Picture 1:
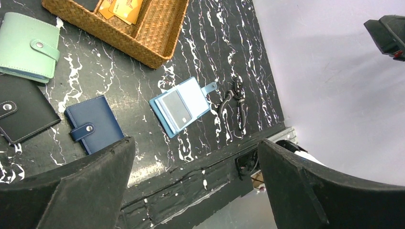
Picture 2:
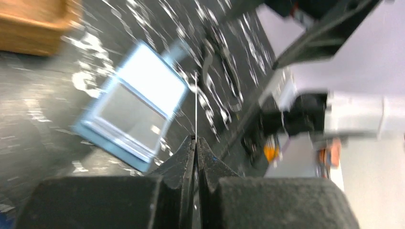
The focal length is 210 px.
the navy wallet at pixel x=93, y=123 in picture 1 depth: 37.5 centimeters
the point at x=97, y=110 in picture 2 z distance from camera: 23.1 centimeters
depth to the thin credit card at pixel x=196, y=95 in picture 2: 36.8 centimeters
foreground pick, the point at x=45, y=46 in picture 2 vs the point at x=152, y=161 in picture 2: the point at x=45, y=46 in picture 2
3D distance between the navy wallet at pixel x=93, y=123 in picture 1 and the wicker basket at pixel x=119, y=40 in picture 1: 17.7 centimeters
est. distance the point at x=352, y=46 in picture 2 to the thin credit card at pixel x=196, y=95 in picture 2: 49.3 centimeters
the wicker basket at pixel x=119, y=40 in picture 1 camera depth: 41.8 centimeters
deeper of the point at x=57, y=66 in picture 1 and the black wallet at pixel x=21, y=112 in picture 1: the point at x=57, y=66 in picture 1
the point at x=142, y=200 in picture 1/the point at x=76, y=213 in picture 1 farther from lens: the point at x=142, y=200 in picture 1
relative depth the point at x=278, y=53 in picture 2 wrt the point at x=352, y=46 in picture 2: 11.4 centimeters
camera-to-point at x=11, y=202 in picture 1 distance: 5.0 centimeters
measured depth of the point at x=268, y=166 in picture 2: 49.8 centimeters
